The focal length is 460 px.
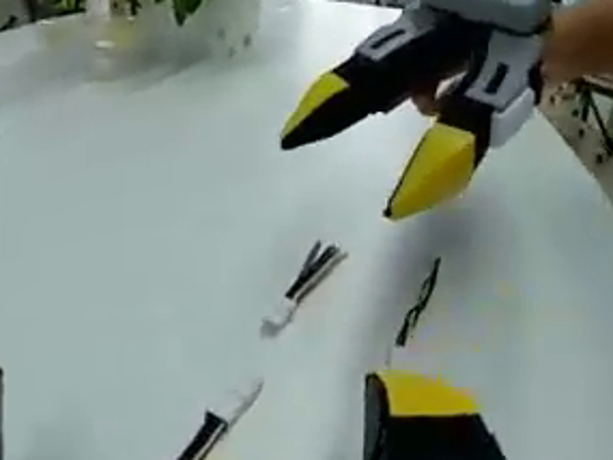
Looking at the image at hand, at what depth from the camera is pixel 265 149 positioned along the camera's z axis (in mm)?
384

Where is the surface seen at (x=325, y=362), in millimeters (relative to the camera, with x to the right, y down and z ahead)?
(11, 60, 201)

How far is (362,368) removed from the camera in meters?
0.200

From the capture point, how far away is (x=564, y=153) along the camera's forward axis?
0.458 meters

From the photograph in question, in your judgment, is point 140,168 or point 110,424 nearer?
point 110,424

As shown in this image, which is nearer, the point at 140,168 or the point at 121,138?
the point at 140,168

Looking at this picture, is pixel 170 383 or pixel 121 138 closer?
pixel 170 383

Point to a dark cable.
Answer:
(422, 299)

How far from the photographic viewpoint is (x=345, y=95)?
0.225 meters

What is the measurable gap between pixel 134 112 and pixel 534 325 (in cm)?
40.7

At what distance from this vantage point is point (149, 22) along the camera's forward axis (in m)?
0.577

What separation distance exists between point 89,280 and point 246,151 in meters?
0.193

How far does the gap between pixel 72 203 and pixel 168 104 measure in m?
0.215

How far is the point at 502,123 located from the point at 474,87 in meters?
0.023

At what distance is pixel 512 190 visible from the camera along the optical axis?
36.7cm

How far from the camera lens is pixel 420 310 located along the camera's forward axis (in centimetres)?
23.4

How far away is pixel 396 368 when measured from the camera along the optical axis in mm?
201

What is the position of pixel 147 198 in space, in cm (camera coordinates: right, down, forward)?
(-10.8, -2.0, 29.6)
